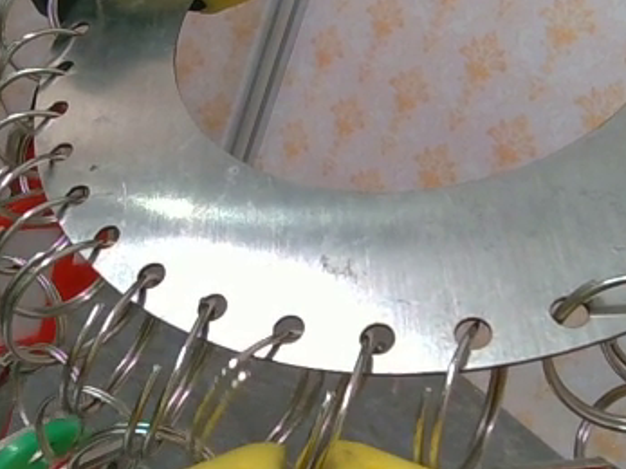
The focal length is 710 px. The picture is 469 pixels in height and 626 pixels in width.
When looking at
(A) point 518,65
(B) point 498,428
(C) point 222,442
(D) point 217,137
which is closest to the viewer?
(C) point 222,442

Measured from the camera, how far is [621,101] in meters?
0.616

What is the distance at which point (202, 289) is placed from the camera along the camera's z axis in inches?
3.78

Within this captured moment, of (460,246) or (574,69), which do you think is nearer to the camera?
(460,246)

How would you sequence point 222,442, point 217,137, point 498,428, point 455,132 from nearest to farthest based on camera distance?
point 222,442 < point 498,428 < point 455,132 < point 217,137

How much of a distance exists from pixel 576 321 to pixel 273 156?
87.0 centimetres

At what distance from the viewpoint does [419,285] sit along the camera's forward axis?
8.9 centimetres

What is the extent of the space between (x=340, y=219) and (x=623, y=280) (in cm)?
3.6

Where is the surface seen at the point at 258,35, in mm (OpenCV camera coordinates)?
(-70, -256, 896)

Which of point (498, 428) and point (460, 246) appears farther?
point (498, 428)

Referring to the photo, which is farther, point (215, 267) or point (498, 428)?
point (498, 428)

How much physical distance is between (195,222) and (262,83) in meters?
0.842

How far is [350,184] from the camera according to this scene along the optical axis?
0.841 metres

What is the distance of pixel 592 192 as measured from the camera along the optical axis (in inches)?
3.54

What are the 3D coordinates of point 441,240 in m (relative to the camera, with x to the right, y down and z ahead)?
(0.016, 0.001, 0.091)

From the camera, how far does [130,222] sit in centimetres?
10.6

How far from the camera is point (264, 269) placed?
95 millimetres

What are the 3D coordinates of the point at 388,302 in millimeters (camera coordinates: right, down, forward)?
(9, 8, 88)

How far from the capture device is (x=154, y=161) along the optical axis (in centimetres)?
11.1

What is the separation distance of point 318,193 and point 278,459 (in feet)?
0.118

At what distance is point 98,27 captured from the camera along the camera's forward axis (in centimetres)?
13.7

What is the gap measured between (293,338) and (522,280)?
0.029 metres

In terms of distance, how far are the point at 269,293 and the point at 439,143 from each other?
682 millimetres
